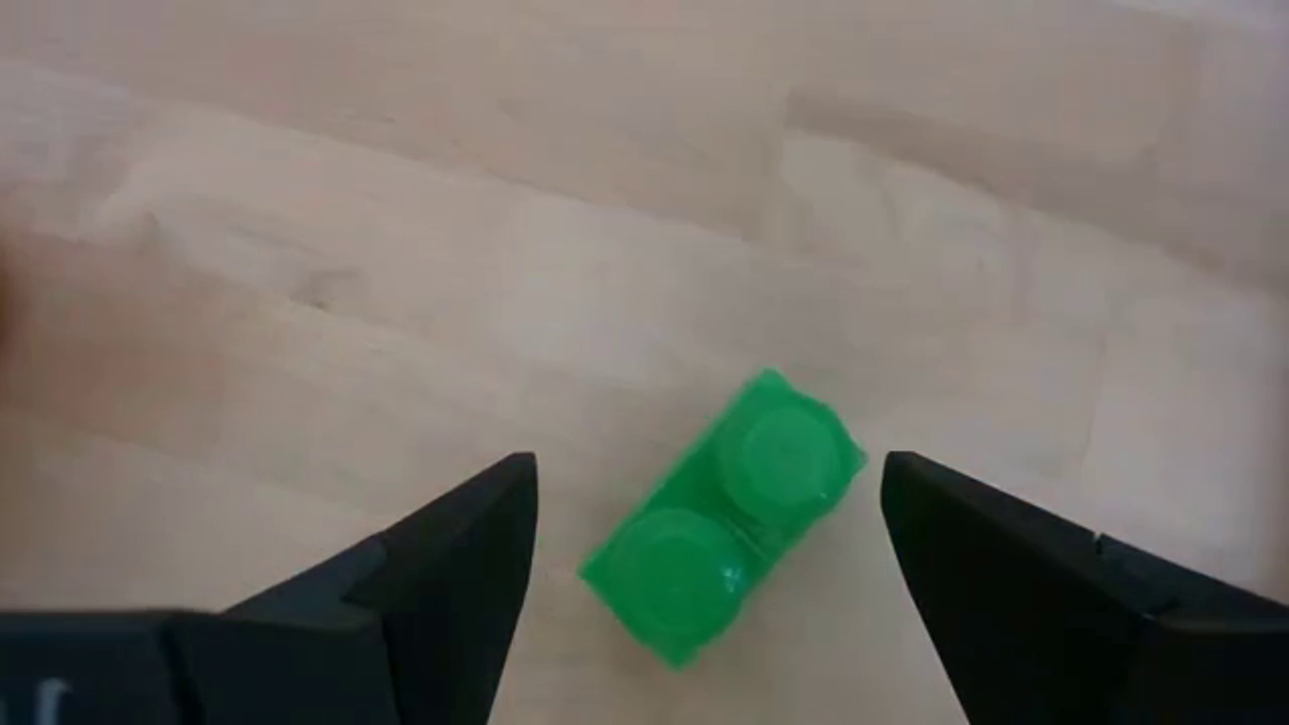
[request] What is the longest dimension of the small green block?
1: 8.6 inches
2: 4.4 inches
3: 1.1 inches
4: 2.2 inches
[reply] 4
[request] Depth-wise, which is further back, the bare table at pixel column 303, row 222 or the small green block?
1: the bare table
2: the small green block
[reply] 1
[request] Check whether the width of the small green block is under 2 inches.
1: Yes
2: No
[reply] 1
